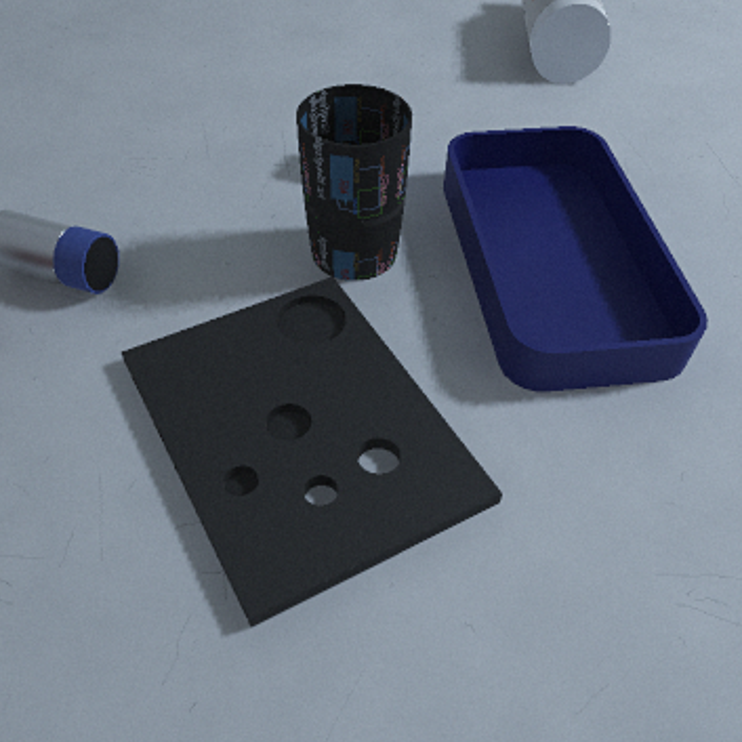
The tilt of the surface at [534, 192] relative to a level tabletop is 0°.
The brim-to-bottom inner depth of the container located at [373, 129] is 82 millimeters.
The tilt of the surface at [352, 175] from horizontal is 89°.
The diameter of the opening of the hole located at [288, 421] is 22 millimeters.
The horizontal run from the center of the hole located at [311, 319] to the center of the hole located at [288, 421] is 69 millimeters.
